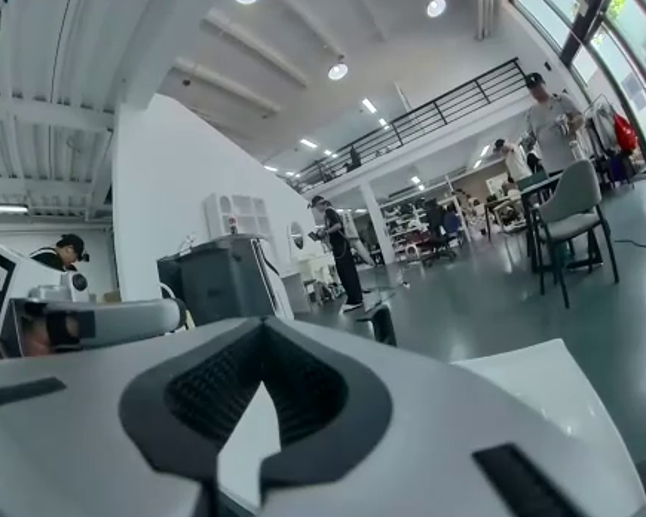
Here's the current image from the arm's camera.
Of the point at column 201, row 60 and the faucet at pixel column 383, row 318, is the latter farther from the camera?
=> Nope.
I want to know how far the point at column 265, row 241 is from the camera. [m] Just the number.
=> 1.75
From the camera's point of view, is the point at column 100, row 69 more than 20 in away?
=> Yep.
